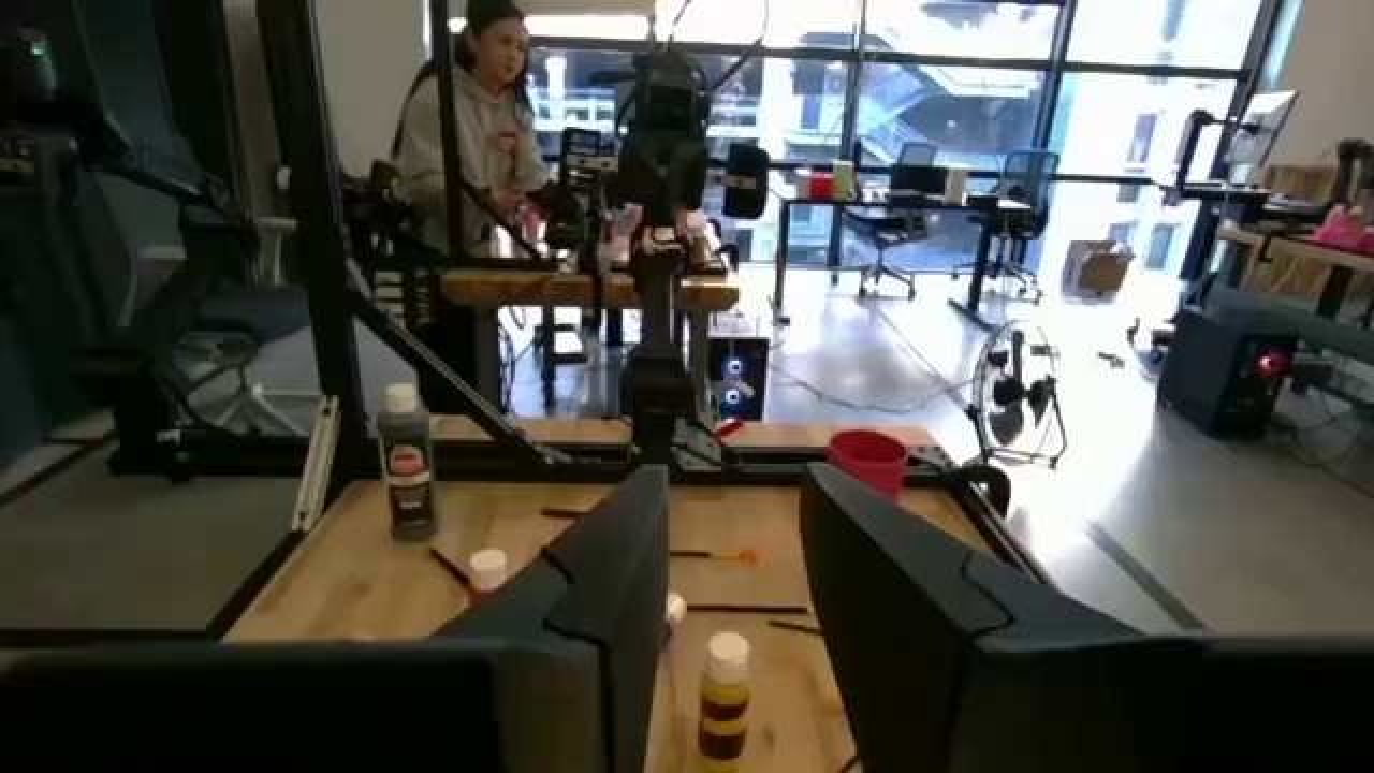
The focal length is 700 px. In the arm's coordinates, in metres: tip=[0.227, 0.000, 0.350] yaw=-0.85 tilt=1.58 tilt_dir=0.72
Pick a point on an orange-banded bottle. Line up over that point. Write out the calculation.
Orange-banded bottle: pixel (726, 690)
Where the gripper would land: below the picture
Offset right in the picture ≈ 0.017 m
Offset up in the picture ≈ 0.260 m
Picture right, in the arm's axes = (cos(yaw), sin(yaw)) = (cos(-0.85), sin(-0.85)) = (0.660, -0.751)
Picture up, in the arm's axes = (-sin(yaw), cos(yaw)) = (0.751, 0.660)
Move = offset right · picture right + offset up · picture up = 0.017 · (0.660, -0.751) + 0.260 · (0.751, 0.660) = (0.206, 0.159) m
Goal = tip + move = (0.227, 0.000) + (0.206, 0.159) = (0.433, 0.159) m
Length of the move = √(0.206² + 0.159²) = 0.260 m
Lined up before the move (within 0.02 m)? 0.260 ≥ 0.02, so no
